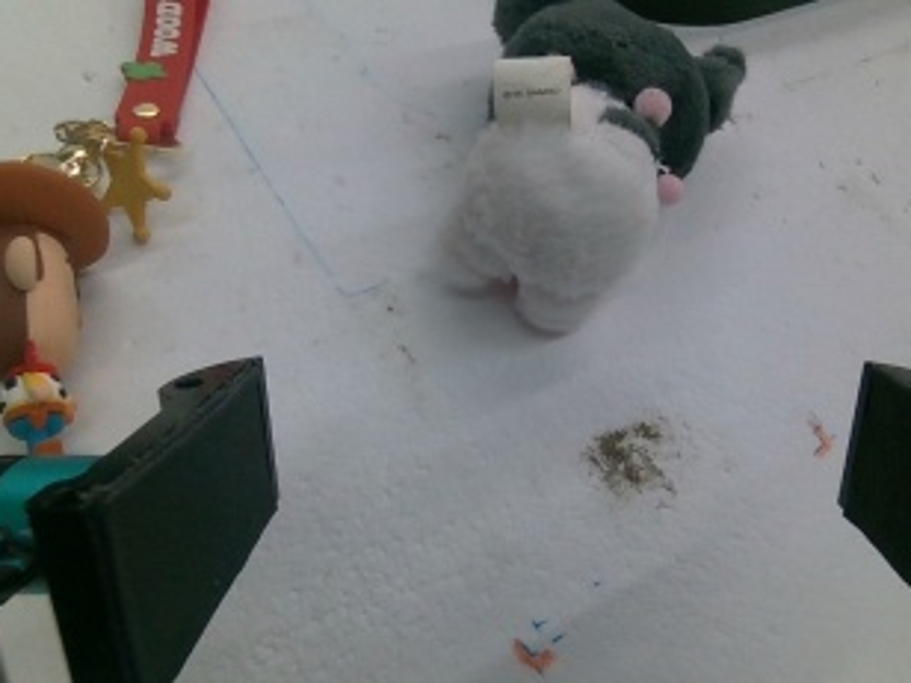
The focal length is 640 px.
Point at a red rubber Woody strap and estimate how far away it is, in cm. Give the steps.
Position in the image: (155, 75)
Endpoints: (129, 62), (190, 76)
Apparent span = √((190 - 129)² + (76 - 62)²) = 63 px
True span ≈ 2.0 cm
Depth = focal length × true span / apparent span = 640 × 2.0 / 63 = 20.3 cm
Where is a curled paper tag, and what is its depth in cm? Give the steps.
Position in the image: (530, 81)
Endpoints: (495, 91), (569, 91)
Apparent span = 569 - 495 = 74 px
True span ≈ 1.7 cm
Depth = focal length × true span / apparent span = 640 × 1.7 / 74 = 14.7 cm
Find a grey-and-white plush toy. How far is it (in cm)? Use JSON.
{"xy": [569, 184], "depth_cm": 14.1}
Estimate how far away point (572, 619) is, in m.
0.140
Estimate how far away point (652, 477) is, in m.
0.161
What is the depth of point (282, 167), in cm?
20.3
